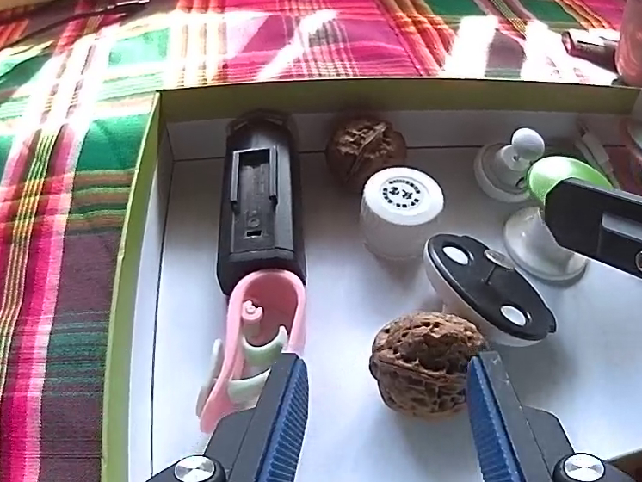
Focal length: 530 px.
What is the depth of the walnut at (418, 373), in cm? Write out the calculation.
Actual span: about 2.7 cm
Endpoints: (405, 412), (439, 312)
Apparent span = sqrt((439 - 405)^2 + (412 - 312)^2) = 106 px
Distance = focal length * actual span / apparent span = 530 * 2.7 / 106 = 13.5 cm
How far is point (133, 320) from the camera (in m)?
0.130
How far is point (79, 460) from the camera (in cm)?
12.2
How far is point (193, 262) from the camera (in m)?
0.169
